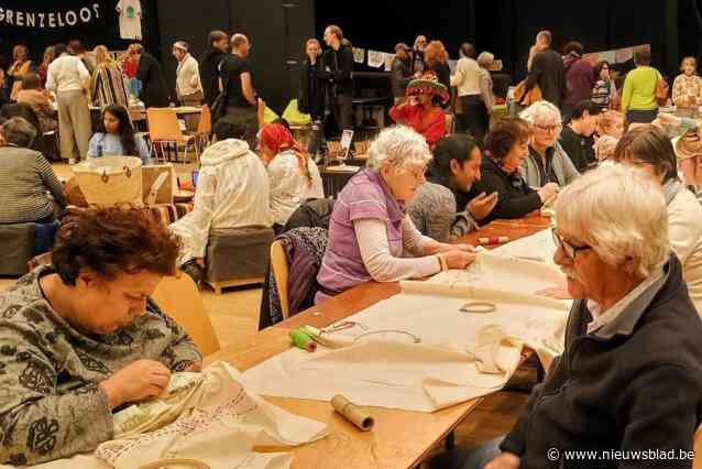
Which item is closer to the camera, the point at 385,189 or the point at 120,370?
the point at 120,370

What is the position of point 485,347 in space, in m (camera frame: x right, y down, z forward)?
(0.37, 0.31, 2.51)

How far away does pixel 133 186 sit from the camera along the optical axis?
21.5 ft

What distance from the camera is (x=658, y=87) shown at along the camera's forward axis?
423 inches

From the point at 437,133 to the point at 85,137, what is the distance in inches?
230

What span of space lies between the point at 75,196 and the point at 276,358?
189 inches

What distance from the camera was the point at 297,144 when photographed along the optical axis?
22.7 ft

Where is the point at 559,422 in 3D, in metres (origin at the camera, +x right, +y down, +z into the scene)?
(0.41, 0.37, 1.80)

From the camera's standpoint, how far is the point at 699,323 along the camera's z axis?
168 centimetres

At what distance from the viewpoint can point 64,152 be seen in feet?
40.3

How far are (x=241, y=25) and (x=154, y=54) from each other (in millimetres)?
3153

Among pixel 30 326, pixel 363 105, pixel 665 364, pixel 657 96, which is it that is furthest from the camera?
pixel 363 105

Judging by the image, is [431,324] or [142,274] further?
[431,324]

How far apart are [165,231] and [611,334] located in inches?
38.4

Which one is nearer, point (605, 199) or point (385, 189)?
point (605, 199)

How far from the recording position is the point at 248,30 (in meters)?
13.7

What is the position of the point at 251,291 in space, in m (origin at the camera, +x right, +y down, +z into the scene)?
(-0.70, 0.40, 6.34)

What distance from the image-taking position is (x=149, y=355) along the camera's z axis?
2.21 meters

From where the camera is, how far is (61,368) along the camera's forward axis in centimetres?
195

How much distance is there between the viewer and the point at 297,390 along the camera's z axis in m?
2.33

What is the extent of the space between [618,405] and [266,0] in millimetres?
12531

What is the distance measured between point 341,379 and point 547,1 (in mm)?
16995

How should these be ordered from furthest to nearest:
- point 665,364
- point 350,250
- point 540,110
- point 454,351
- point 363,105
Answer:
point 363,105 → point 540,110 → point 350,250 → point 454,351 → point 665,364
